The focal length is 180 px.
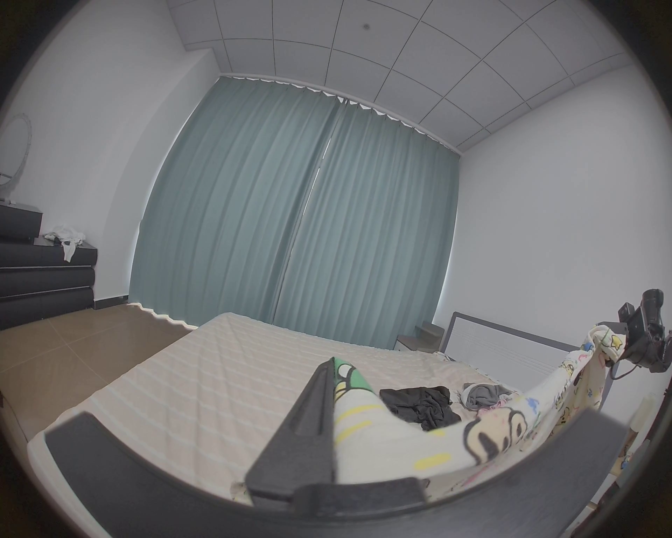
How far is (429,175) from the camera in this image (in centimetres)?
183.3

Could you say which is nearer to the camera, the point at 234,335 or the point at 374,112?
the point at 234,335

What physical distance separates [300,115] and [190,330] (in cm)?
246.5

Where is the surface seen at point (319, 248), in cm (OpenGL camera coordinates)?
(-13.8, 18.2, -161.6)

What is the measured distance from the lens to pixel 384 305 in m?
1.74

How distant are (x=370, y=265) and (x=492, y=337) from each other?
1233mm

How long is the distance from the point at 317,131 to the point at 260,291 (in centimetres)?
167.9

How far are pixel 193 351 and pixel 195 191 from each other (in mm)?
1525

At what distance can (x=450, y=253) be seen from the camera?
6.153 feet

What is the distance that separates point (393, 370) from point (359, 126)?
2306 mm

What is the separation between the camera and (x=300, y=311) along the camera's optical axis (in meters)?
1.59

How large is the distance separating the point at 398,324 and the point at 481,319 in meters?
0.81

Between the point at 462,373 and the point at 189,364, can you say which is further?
the point at 462,373

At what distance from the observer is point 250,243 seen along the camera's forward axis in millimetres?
1502

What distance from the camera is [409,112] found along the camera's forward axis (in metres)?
1.62

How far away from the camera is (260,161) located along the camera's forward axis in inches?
58.85

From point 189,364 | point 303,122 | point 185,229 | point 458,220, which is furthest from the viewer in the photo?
point 458,220

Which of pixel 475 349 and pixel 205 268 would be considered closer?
pixel 475 349

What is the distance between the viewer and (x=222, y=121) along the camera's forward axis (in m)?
1.40

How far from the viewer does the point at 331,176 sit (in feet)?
5.32

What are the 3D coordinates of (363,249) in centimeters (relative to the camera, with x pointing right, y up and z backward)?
(26.7, 17.8, -169.0)

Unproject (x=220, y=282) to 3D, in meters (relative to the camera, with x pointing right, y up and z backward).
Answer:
(-1.026, -0.123, -1.462)

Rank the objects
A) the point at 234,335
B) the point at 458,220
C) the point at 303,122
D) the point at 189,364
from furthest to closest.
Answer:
1. the point at 458,220
2. the point at 303,122
3. the point at 234,335
4. the point at 189,364
